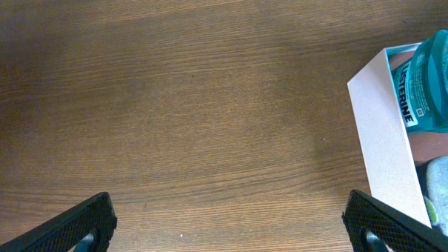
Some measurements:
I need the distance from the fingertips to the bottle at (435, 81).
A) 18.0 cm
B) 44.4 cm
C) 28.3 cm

A) 18.0 cm

